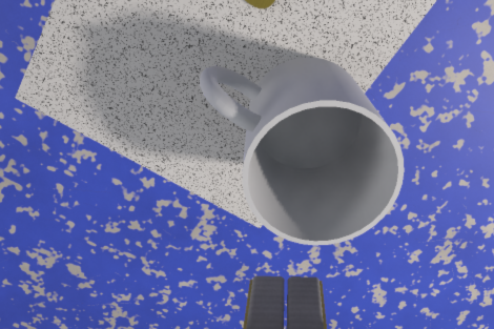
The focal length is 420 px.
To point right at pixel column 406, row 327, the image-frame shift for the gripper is down.
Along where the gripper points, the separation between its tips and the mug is 0.199 metres.
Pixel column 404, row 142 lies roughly 0.226 metres from the fingertips.
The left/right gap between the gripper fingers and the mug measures 0.017 metres right.
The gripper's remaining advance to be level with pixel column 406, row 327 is 0.221 metres.
